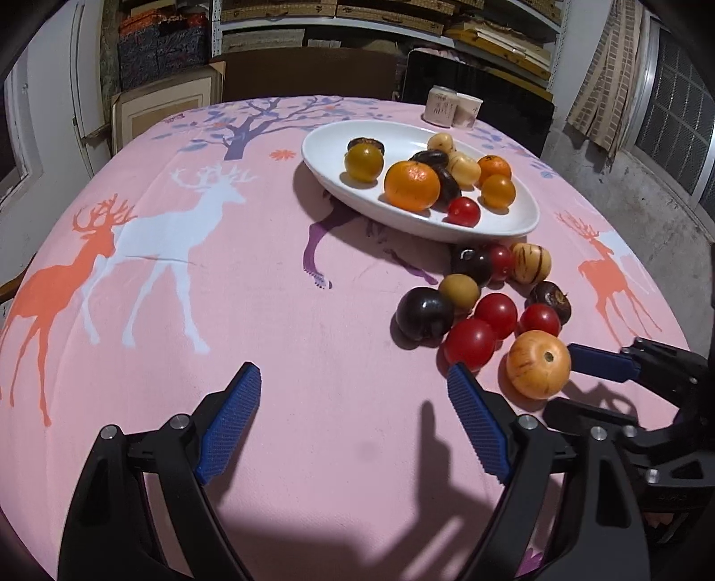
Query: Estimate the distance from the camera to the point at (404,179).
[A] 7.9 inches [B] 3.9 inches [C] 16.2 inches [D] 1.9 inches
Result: A
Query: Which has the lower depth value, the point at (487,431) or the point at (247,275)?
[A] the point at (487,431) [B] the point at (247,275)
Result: A
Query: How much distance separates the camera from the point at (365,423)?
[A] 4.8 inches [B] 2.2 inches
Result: A
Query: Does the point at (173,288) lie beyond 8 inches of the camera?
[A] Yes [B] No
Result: B
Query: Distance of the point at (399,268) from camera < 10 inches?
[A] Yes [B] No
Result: A
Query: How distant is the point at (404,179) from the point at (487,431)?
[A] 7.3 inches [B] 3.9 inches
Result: A
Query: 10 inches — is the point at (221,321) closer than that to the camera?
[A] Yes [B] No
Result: A
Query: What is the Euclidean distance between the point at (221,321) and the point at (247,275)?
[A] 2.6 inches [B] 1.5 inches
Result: B
